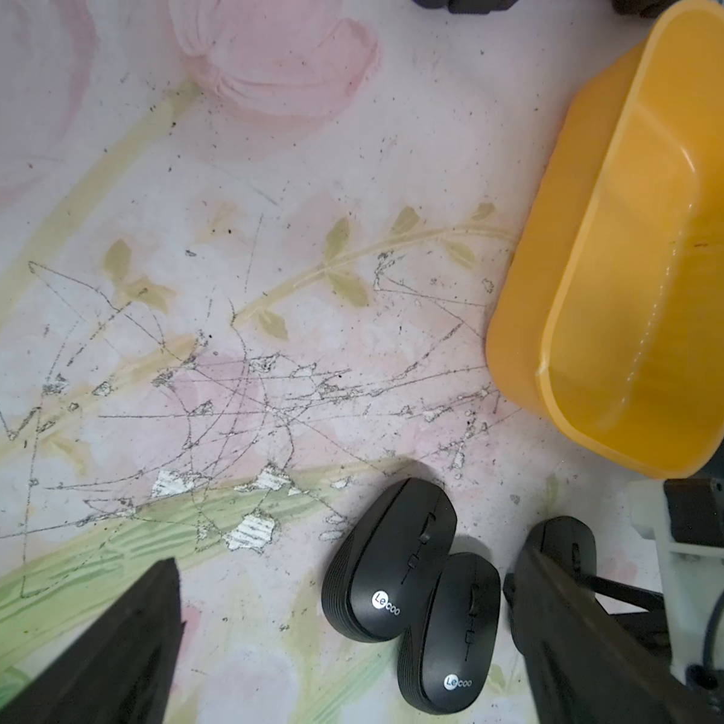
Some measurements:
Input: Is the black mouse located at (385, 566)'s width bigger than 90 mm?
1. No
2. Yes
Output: 1
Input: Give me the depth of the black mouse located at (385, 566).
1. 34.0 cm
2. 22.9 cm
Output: 2
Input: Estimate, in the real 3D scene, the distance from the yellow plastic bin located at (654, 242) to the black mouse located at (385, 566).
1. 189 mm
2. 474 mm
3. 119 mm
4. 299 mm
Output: 4
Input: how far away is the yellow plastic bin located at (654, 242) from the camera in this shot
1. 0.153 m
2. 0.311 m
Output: 2
